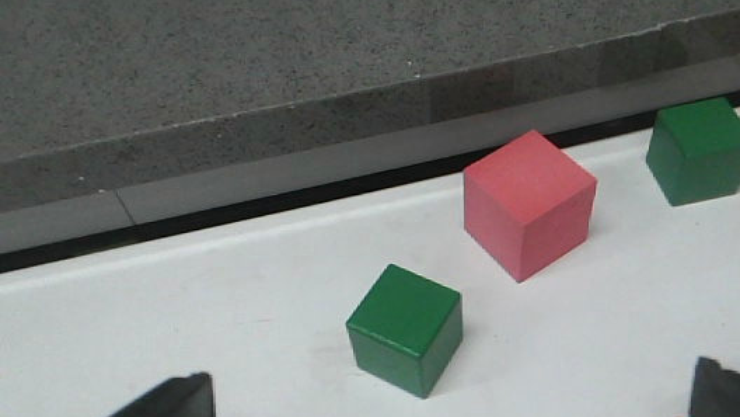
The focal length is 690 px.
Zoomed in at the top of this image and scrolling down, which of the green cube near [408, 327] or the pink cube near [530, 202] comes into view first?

the pink cube

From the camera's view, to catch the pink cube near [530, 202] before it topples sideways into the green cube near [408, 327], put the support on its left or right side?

left

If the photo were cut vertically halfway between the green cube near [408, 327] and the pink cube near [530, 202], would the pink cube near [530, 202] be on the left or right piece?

right

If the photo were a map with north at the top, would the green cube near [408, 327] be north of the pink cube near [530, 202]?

no

